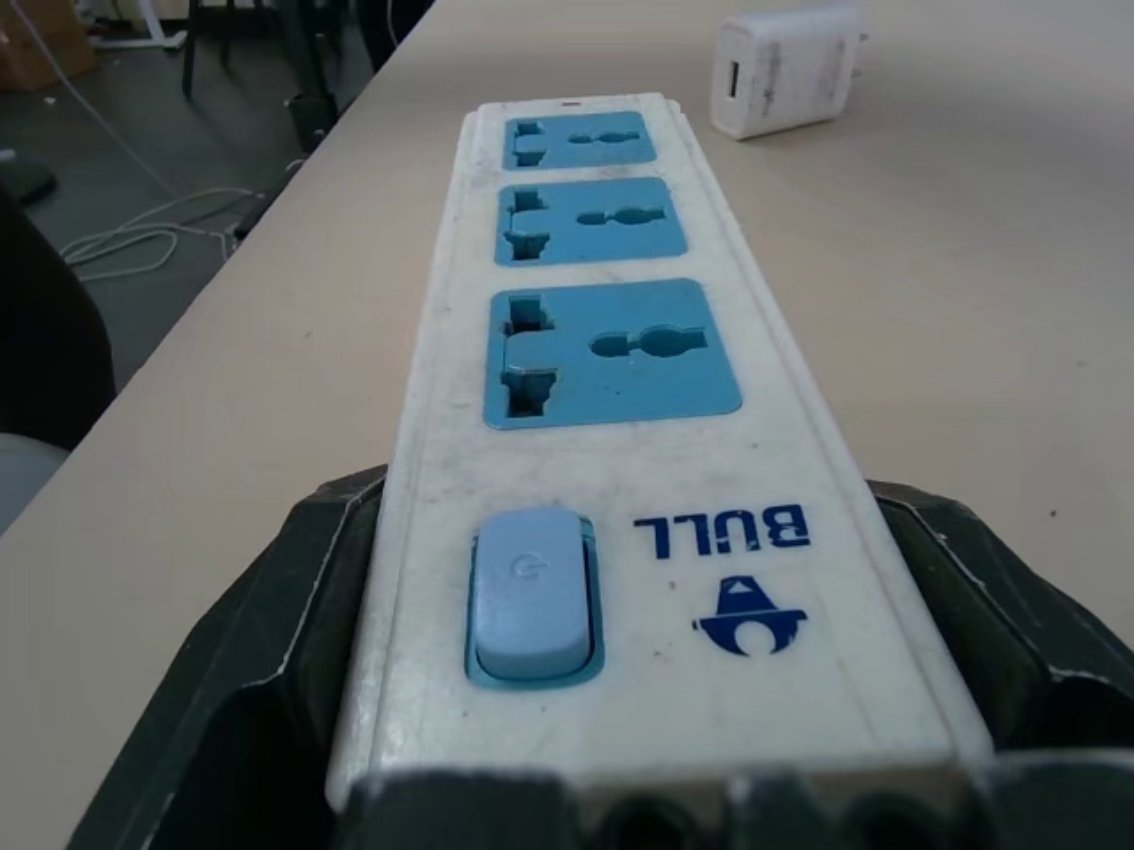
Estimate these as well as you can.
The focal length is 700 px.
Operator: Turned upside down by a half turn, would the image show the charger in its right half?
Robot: No.
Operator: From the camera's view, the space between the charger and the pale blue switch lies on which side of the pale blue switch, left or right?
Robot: Right.
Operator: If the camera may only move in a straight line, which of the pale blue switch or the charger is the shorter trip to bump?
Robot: The pale blue switch.
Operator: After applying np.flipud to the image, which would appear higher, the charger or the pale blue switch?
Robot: The pale blue switch.
